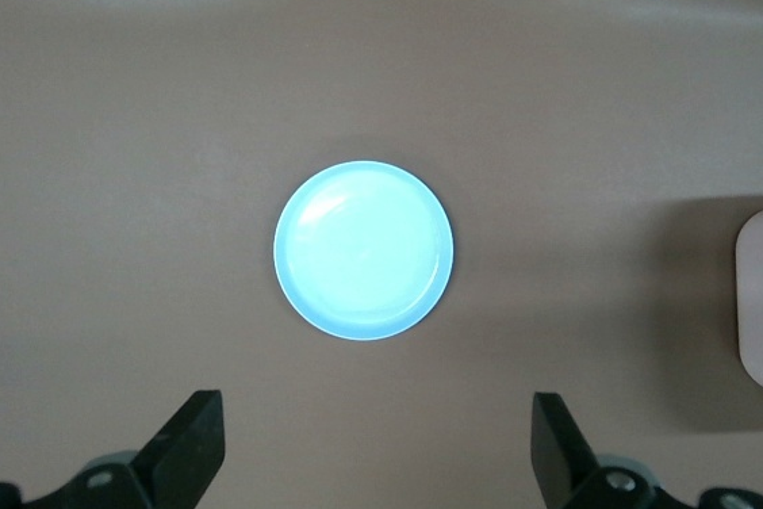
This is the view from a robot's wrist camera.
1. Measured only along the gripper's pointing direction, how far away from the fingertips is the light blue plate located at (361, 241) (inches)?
15.6 inches.
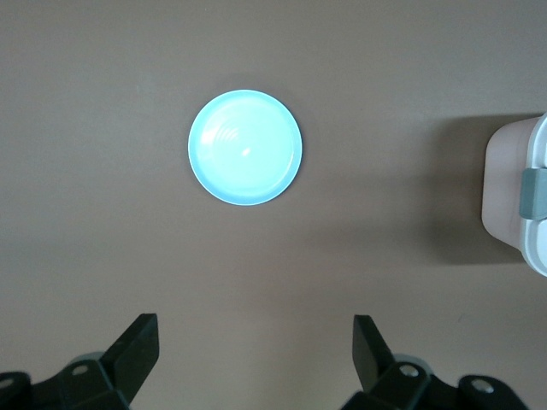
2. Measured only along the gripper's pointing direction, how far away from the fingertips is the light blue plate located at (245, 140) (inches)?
15.7 inches.
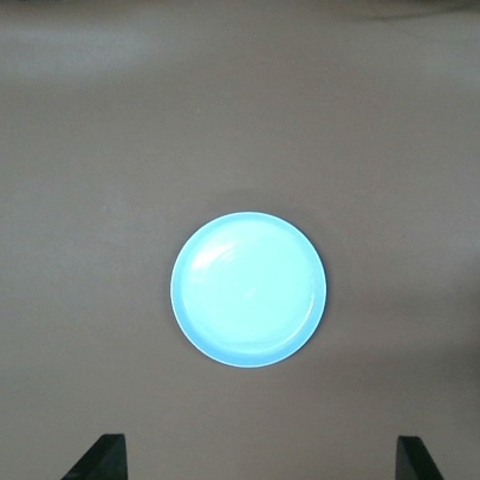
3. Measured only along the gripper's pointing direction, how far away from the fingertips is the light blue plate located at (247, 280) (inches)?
15.8 inches.
